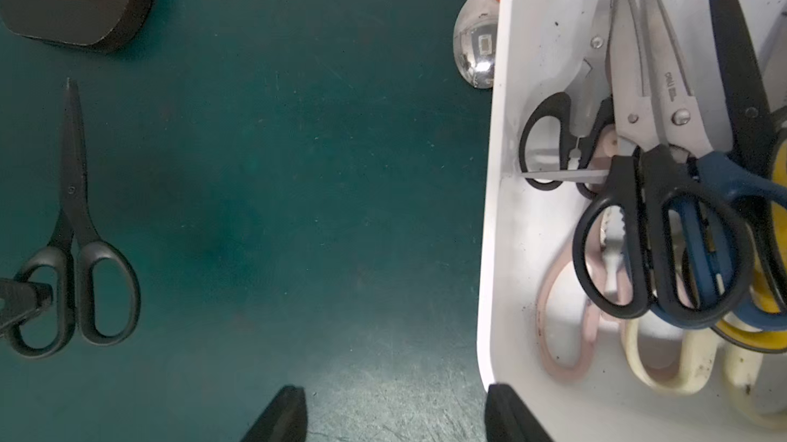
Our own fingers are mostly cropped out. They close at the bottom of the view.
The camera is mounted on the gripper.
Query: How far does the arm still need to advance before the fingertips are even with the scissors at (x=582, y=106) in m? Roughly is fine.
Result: 0.15
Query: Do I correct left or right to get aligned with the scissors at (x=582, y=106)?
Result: right
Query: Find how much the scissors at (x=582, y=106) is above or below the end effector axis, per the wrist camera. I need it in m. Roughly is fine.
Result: up 0.04
